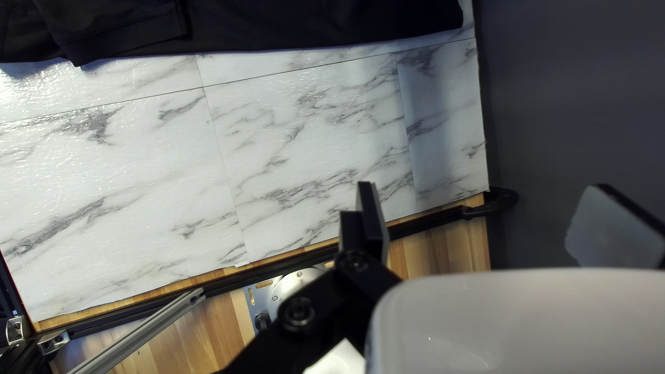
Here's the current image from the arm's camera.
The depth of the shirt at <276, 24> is 524mm.
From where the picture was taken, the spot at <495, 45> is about 624mm away.
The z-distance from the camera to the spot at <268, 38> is 526mm.
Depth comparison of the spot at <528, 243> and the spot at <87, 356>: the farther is the spot at <528, 243>.
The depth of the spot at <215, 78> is 520mm.
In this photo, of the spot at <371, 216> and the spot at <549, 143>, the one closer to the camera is the spot at <371, 216>.
